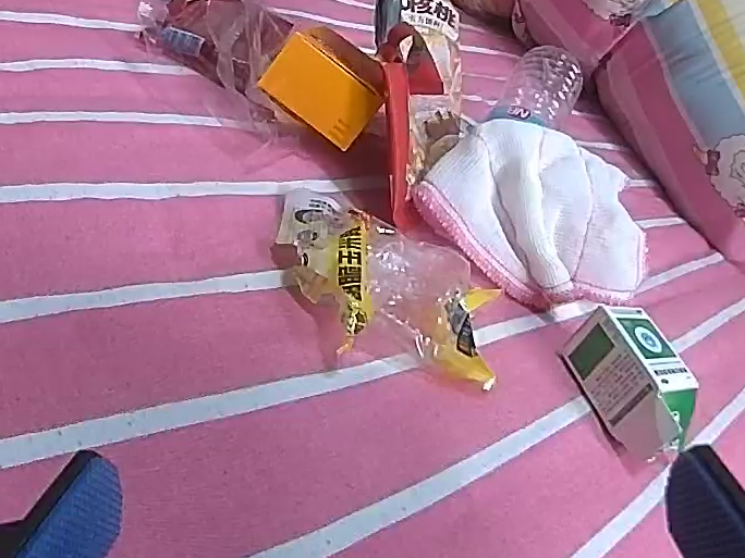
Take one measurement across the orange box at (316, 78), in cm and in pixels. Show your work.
Real size ~ 7.3 cm
Endpoints: (278, 52), (374, 118)
Size in the image = sqrt((374 - 278)**2 + (118 - 52)**2) = 116 px
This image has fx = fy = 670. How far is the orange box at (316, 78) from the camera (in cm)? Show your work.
Distance from the camera = focal length * real size / size in the image = 670 * 7.3 / 116 = 42.2 cm
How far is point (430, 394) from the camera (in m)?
0.322
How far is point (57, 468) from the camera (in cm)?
20.1
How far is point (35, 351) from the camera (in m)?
0.230
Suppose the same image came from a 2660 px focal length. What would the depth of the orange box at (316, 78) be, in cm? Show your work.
Distance from the camera = focal length * real size / size in the image = 2660 * 7.3 / 116 = 167.4 cm
